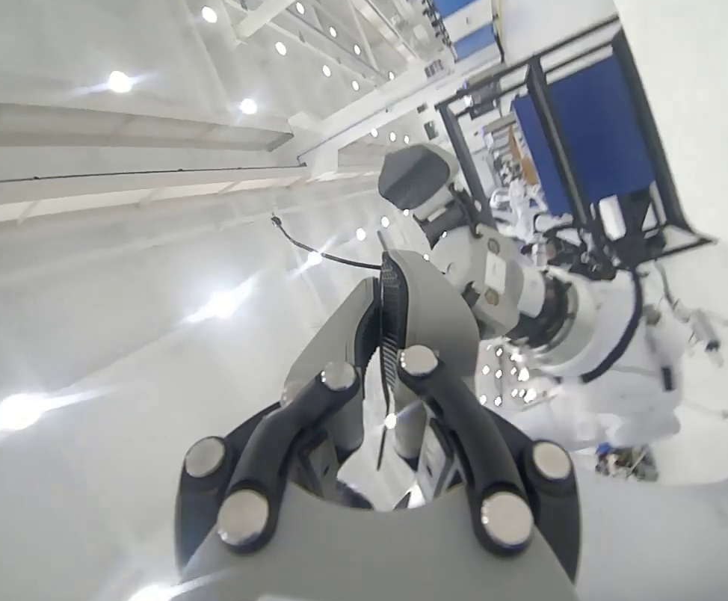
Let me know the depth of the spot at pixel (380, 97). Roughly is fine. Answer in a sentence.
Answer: Looking through the camera, the spot at pixel (380, 97) is about 558 centimeters away.
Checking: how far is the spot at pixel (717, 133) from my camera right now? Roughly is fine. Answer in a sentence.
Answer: The image puts the spot at pixel (717, 133) at a depth of 46 centimeters.
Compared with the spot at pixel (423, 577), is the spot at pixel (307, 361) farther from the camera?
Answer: yes
